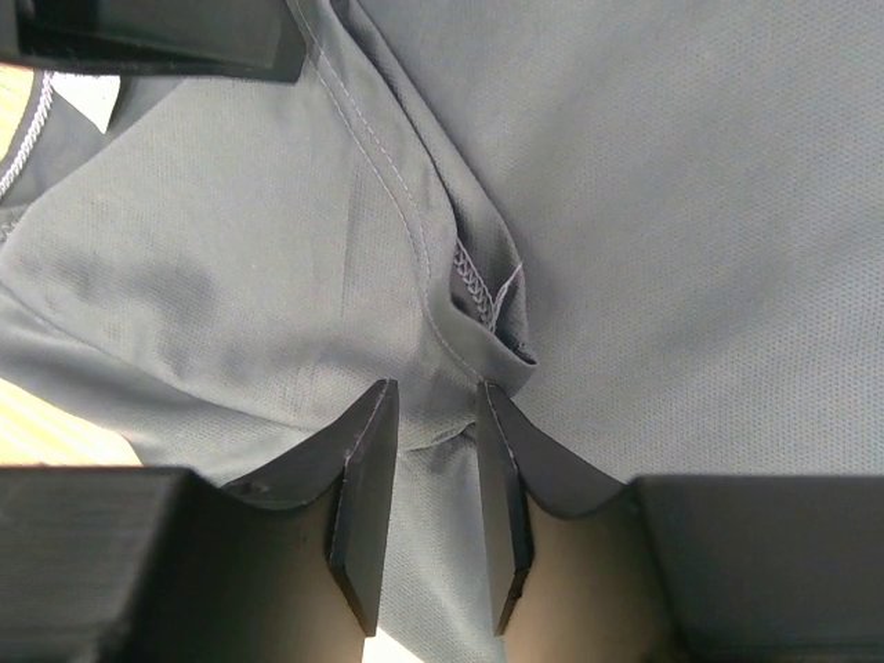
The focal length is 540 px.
**Question:** Quick check: does the cloth seen at (673, 159) need to move right to match the stationary gripper's horizontal position?
**Answer:** nope

**Question:** Would advancing the gripper 3 cm along its pointing direction leave the fingertips short of the point level with the cloth seen at (673, 159)?
**Answer:** yep

**Question:** Straight-line from the fingertips, is the white label seen at (93, 95) further than 30 cm away?
**Answer:** nope

